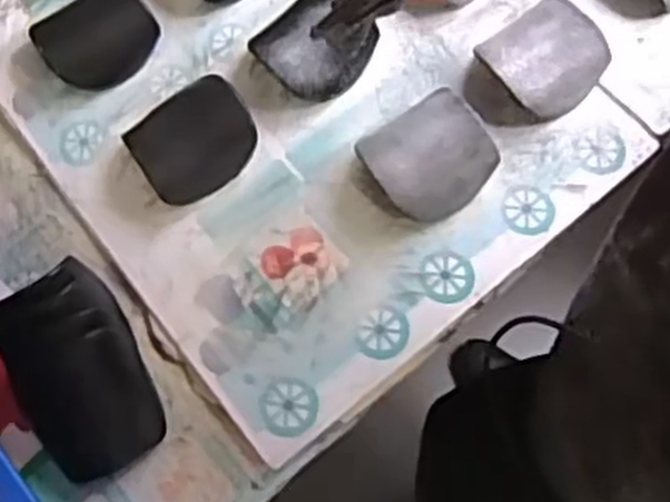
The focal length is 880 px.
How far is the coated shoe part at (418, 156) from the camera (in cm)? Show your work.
Endpoints: (381, 193), (485, 127)
Physical span ≈ 9.3 cm
Apparent span = √((485 - 381)² + (193 - 127)²) = 123 px
Depth = focal length × physical span / apparent span = 880 × 9.3 / 123 = 66.5 cm
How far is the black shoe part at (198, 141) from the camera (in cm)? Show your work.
Endpoints: (143, 176), (247, 109)
Physical span ≈ 9.6 cm
Apparent span = √((247 - 143)² + (176 - 109)²) = 124 px
Depth = focal length × physical span / apparent span = 880 × 9.6 / 124 = 68.1 cm
